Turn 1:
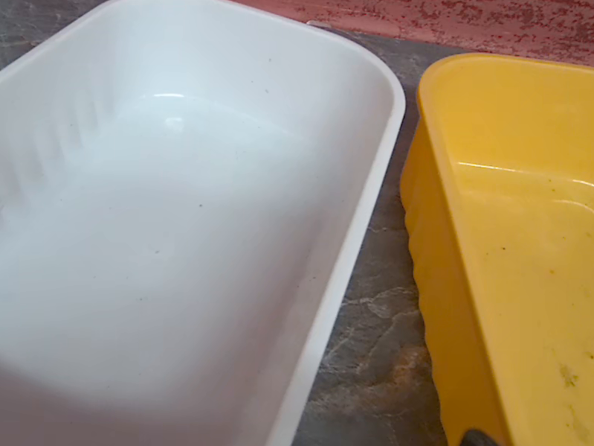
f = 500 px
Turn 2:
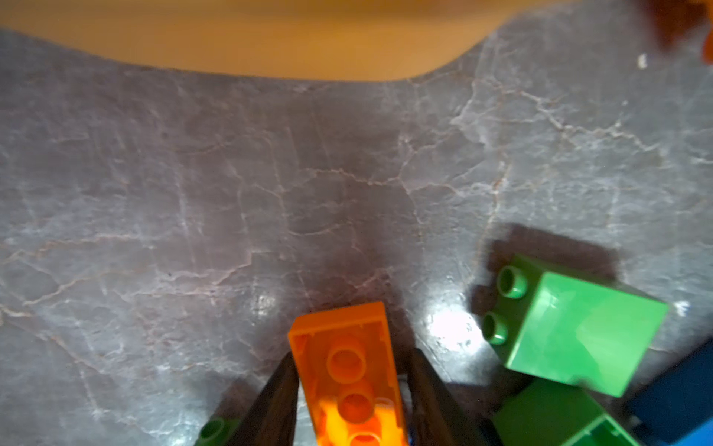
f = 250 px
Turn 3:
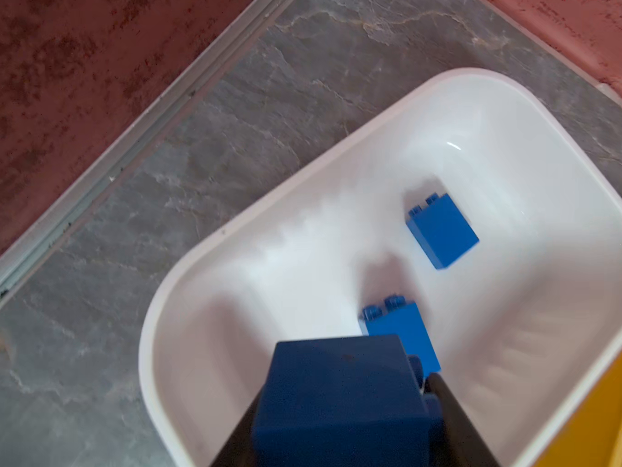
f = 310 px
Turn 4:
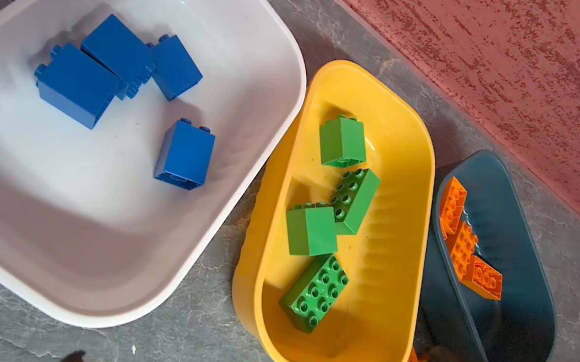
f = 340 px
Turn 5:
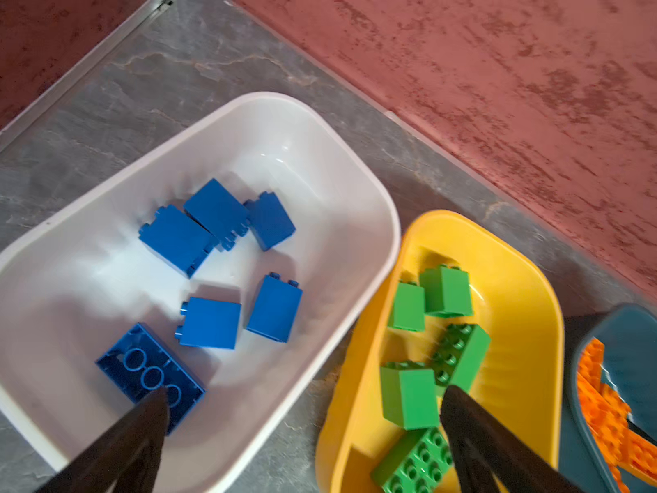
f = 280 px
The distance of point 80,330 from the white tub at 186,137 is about 144 millimetres.
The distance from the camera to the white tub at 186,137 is 177 millimetres.
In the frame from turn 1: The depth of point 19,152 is 217 millimetres.
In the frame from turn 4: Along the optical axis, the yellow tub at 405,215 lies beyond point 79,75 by 150 millimetres.
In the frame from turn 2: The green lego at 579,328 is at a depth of 75 millimetres.
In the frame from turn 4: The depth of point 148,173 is 259 millimetres.
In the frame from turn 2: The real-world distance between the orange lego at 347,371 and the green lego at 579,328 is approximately 72 millimetres.
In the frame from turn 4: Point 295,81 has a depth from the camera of 282 millimetres.
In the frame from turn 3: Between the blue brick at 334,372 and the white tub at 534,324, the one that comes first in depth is the blue brick.
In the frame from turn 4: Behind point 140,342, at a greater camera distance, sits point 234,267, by 51 millimetres.
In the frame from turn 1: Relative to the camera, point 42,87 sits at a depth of 216 millimetres.
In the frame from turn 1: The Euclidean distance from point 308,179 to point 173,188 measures 74 millimetres.
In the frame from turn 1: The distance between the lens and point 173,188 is 259 millimetres.
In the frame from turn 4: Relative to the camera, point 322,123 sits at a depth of 369 millimetres.
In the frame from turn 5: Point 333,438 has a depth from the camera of 185 millimetres.
